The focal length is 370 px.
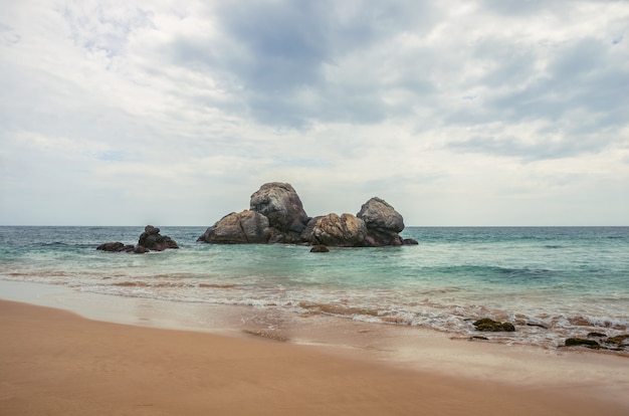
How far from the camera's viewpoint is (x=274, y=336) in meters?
7.74

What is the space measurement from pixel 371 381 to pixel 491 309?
7115mm

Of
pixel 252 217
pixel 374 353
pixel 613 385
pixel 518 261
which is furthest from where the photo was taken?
pixel 252 217

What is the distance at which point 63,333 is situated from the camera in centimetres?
710

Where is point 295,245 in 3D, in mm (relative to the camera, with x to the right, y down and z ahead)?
(-2188, 4435, 43875)

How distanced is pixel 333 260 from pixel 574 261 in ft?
51.6

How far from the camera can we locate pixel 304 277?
695 inches

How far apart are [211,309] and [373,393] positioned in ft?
23.5

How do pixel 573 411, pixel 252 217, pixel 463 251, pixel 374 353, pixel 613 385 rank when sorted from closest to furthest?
pixel 573 411
pixel 613 385
pixel 374 353
pixel 463 251
pixel 252 217

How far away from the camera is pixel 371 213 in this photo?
43.3 meters

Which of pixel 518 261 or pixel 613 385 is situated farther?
pixel 518 261

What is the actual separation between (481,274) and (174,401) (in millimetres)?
17677

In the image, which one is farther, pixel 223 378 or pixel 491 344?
pixel 491 344

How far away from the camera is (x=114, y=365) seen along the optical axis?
5340 millimetres

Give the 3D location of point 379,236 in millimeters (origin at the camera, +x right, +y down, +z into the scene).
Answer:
(7536, 3330, 43344)

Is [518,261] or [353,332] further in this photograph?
[518,261]

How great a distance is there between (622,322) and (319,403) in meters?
8.88

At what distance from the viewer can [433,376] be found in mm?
5309

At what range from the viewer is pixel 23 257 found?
2831cm

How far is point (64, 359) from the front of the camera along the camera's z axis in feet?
18.1

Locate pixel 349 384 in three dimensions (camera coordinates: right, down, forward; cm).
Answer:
(45, 230, 485)

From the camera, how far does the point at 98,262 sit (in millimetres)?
25297

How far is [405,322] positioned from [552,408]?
5046 millimetres
